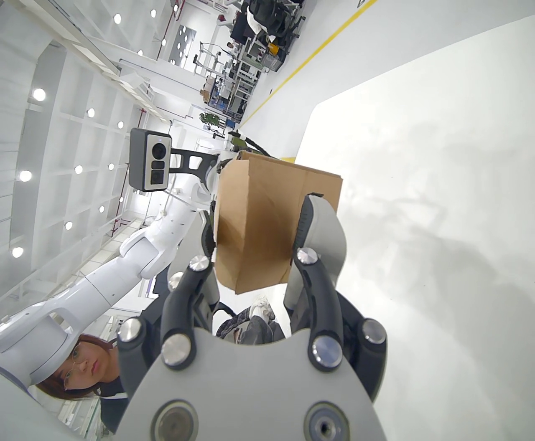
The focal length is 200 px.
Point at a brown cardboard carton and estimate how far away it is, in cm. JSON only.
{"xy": [261, 192], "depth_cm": 11.9}
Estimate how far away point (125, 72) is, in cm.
387.3
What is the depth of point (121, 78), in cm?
377.7
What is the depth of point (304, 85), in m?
2.23
